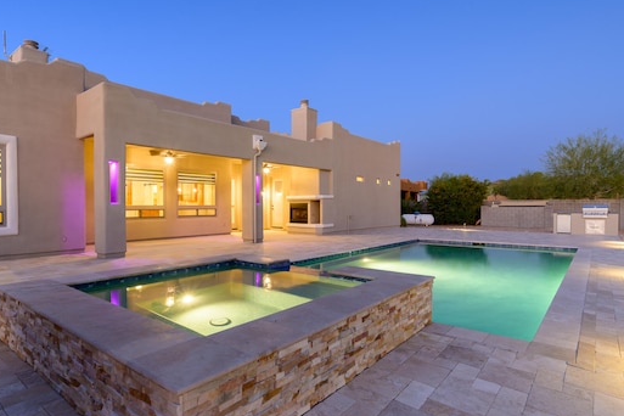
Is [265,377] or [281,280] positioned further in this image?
[281,280]

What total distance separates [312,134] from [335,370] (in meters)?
13.6

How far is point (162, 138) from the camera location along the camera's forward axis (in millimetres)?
9045

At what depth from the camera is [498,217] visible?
2170cm

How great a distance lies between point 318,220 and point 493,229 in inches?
390

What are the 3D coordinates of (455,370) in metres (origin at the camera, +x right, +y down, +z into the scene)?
(1.19, 1.36, 3.08)

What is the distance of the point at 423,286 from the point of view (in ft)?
13.7

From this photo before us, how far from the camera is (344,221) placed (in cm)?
1638

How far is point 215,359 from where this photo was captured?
1990 millimetres

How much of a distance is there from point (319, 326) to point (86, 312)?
6.29 ft

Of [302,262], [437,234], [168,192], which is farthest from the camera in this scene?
[437,234]

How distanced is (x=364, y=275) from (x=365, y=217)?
1342 centimetres

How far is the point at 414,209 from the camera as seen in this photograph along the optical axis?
2418cm

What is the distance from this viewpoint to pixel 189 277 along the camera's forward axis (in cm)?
594

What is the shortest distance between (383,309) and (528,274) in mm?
6350

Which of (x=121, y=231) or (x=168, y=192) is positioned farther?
(x=168, y=192)

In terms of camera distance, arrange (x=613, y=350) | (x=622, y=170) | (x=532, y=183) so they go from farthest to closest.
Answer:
(x=532, y=183) → (x=622, y=170) → (x=613, y=350)

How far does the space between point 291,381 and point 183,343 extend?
0.73m

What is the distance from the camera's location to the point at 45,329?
272 centimetres

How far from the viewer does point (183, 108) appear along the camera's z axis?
11.6 m

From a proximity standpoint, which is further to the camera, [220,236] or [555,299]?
[220,236]

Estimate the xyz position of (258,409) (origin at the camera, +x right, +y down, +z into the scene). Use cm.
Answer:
(-31, 115, 204)

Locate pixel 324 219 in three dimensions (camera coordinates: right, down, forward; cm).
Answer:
(47, 48, 1496)
